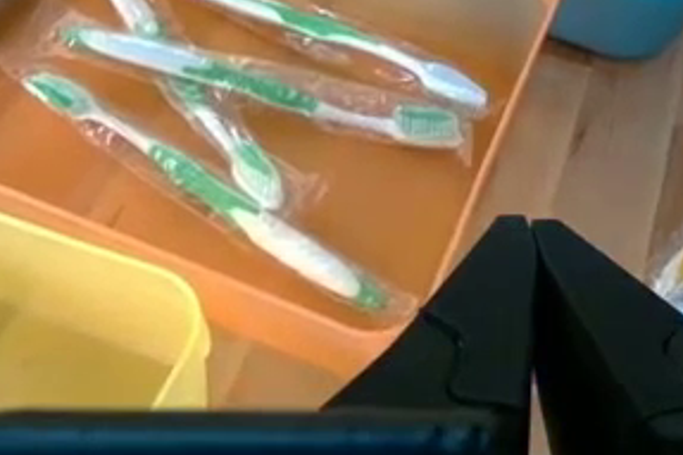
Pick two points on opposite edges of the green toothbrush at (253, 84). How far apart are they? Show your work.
Actual span ≈ 19.1 cm
Edge pixels: (63, 39), (463, 135)
Span in pixels = sqrt((463 - 63)^2 + (135 - 39)^2) = 411 px
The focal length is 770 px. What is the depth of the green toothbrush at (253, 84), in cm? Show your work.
Depth = focal length * actual span / span in pixels = 770 * 19.1 / 411 = 35.8 cm
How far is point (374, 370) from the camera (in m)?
0.065
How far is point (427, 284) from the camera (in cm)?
30.4
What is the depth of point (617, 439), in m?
0.065
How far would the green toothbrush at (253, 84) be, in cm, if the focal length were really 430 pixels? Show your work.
Depth = focal length * actual span / span in pixels = 430 * 19.1 / 411 = 20.0 cm
